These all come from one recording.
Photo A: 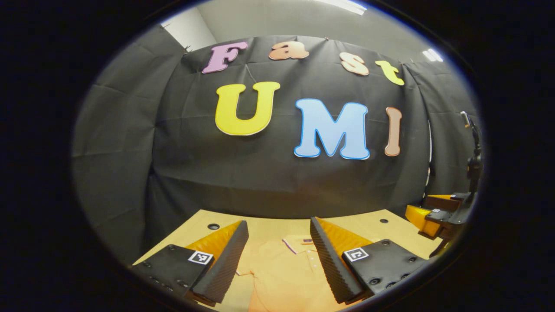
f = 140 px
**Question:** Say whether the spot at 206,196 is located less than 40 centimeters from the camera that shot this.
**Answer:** No

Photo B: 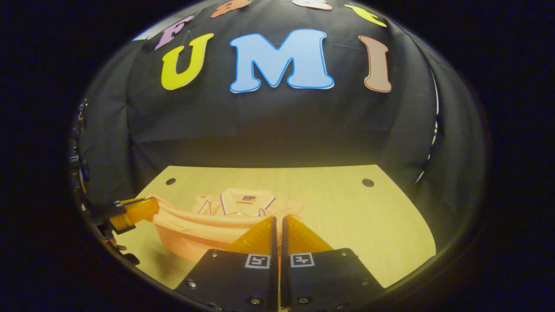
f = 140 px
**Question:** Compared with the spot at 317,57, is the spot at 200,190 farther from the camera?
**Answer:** Yes

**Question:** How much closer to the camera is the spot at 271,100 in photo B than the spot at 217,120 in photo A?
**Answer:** 22.6 centimeters

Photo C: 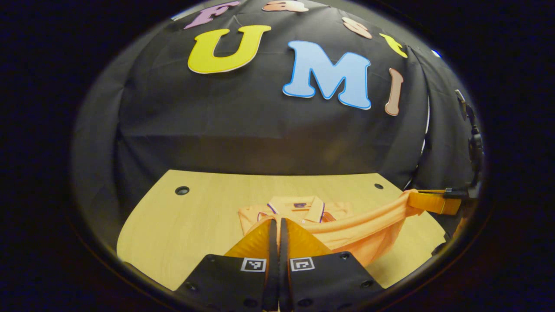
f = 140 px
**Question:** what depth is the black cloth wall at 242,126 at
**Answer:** 48.0 centimeters

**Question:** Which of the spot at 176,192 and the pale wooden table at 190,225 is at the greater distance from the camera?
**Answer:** The spot at 176,192

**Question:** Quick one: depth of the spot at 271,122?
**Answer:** 48.6 centimeters

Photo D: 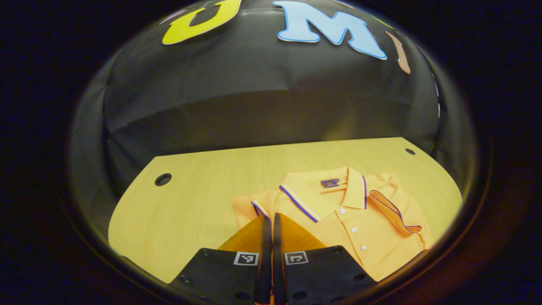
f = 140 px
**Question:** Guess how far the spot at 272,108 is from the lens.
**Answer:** 33.7 centimeters

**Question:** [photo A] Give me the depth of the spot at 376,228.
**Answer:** 47.3 centimeters

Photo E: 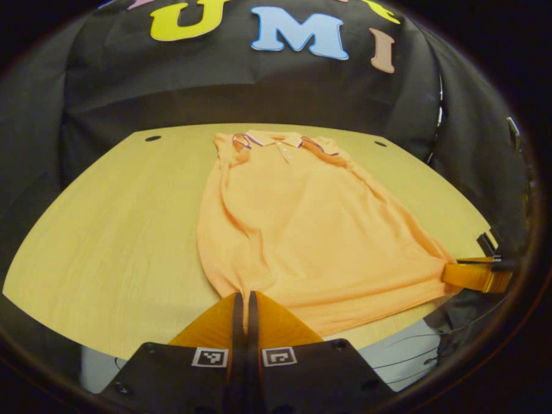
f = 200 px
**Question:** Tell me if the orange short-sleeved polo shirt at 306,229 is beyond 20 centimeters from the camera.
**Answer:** Yes

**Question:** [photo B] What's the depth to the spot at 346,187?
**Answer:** 44.2 centimeters

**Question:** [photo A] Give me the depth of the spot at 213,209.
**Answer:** 66.5 centimeters

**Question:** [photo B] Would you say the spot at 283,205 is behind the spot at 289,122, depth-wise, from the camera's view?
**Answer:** No

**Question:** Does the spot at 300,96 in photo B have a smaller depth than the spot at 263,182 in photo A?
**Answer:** Yes

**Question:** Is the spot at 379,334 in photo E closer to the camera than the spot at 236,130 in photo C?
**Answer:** Yes

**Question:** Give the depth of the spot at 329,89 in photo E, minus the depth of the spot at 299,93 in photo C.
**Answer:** 17.2 centimeters

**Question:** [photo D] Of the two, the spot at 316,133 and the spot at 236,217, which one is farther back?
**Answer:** The spot at 316,133

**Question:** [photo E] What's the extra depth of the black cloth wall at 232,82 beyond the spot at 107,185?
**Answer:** 26.9 centimeters

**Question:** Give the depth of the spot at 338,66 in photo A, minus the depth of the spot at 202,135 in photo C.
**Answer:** 13.5 centimeters

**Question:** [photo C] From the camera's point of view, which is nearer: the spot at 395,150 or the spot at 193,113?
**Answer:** The spot at 193,113

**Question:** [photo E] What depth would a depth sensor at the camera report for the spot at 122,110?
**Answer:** 53.2 centimeters

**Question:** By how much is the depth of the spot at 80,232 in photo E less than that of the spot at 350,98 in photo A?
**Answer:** 42.9 centimeters

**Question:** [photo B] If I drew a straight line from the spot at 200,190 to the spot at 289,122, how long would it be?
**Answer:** 42.4 centimeters

